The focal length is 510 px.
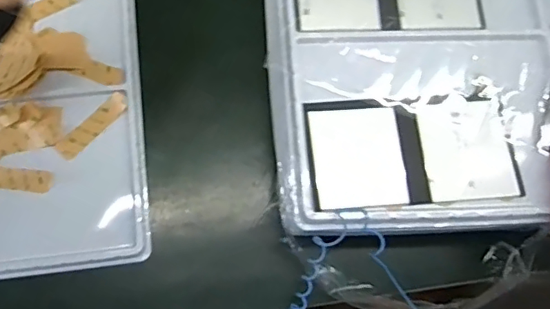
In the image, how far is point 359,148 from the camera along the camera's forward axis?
1.726ft

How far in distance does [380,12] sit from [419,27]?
37 mm

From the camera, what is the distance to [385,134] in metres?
0.51

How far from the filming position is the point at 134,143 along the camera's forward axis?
0.49m

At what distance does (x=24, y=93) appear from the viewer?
1.547ft

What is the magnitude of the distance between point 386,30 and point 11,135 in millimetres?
368

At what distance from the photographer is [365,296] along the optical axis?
0.49 metres

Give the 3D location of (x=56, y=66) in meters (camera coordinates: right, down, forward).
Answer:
(-0.219, -0.088, 0.489)

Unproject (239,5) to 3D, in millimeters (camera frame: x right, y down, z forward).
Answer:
(-41, -168, 561)

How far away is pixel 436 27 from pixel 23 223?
420 mm

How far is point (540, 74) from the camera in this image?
0.48 meters

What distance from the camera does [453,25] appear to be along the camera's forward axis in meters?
0.48

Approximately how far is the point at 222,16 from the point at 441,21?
22.7cm

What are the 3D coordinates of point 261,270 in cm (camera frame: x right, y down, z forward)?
(-1.5, 10.3, 48.3)

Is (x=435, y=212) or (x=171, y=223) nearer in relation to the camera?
(x=435, y=212)

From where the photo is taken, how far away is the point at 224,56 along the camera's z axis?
55.3 cm

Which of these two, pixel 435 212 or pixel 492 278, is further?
pixel 492 278

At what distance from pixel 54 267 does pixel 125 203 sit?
0.08m

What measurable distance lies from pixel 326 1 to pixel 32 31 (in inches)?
11.54

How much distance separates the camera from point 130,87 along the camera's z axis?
1.618 ft
